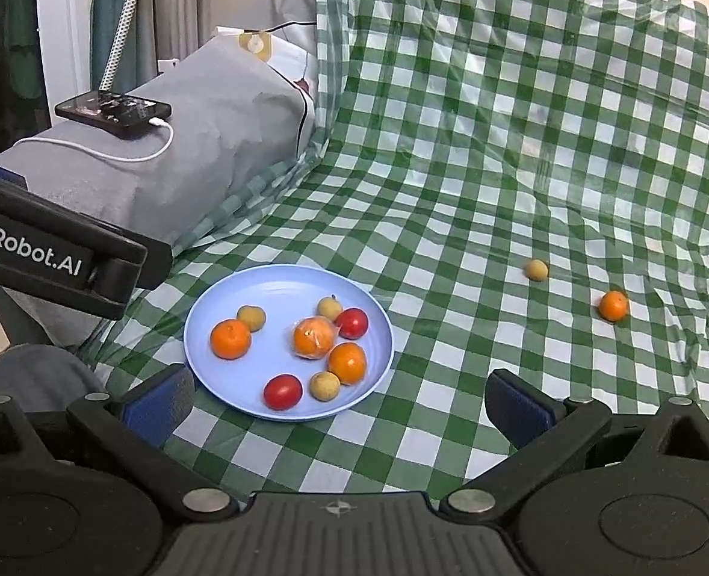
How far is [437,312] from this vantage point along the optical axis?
50.2 cm

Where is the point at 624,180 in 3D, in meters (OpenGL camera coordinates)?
(0.460, 0.175, -0.650)

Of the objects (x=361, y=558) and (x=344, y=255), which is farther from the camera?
(x=344, y=255)

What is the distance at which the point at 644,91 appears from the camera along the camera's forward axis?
1.904ft

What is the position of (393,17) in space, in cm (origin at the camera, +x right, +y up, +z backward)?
(7.1, 46.2, -67.1)

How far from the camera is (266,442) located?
354mm

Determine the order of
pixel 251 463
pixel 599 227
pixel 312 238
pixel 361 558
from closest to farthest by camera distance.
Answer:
1. pixel 361 558
2. pixel 251 463
3. pixel 312 238
4. pixel 599 227

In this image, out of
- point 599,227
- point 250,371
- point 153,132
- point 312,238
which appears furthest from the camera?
point 599,227

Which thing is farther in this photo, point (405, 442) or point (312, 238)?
point (312, 238)

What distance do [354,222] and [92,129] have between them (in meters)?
0.357

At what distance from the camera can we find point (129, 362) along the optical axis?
39.2cm

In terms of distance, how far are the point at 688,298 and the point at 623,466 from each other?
26.40 inches

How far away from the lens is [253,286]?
476 mm

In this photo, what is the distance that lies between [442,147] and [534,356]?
405 millimetres

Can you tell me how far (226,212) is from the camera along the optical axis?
557mm

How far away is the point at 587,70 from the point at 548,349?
0.474 m

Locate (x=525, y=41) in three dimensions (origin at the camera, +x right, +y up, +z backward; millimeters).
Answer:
(286, 400, -623)

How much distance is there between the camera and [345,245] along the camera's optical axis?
1.826 feet

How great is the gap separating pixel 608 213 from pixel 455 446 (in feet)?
1.702

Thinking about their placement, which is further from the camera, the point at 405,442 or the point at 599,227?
the point at 599,227

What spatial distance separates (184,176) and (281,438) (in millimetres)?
308

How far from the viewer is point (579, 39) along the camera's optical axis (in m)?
0.586

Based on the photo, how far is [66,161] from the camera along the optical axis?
0.368 metres
